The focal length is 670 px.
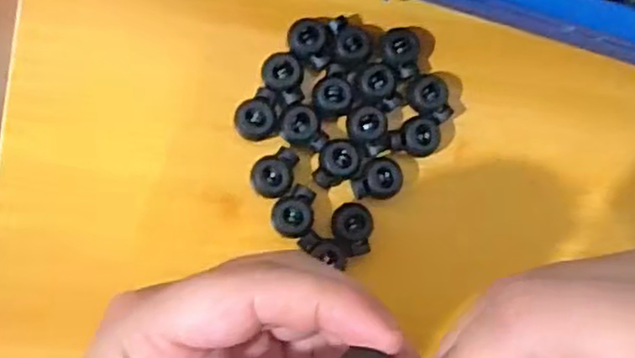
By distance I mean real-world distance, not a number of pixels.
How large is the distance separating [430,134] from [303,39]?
0.067m

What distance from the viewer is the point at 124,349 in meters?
0.174

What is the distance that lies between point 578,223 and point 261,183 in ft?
0.476

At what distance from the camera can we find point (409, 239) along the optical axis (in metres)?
0.294

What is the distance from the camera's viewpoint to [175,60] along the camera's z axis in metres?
0.277

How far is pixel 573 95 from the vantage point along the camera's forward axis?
30.7cm

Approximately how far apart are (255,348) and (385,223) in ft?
0.355

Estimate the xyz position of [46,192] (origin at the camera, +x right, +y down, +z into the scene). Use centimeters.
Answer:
(-11.1, 0.5, 27.4)

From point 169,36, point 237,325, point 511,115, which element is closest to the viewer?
point 237,325

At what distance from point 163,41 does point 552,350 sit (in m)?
0.203

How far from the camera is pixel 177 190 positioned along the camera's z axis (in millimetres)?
282

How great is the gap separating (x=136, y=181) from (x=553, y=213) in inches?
7.26

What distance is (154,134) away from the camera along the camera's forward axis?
10.98 inches

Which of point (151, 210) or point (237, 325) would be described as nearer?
point (237, 325)

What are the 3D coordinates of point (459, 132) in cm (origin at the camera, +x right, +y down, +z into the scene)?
(6.4, -2.1, 30.1)

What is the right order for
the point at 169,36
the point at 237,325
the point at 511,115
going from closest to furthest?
the point at 237,325, the point at 169,36, the point at 511,115

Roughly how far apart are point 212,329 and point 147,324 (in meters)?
0.018

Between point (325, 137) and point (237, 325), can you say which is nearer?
point (237, 325)

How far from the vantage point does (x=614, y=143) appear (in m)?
0.306

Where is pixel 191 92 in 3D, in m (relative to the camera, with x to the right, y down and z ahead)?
(-0.052, -0.036, 0.278)

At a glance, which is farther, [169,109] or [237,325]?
[169,109]

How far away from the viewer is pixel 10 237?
0.271 metres

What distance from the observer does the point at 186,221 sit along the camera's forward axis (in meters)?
0.284
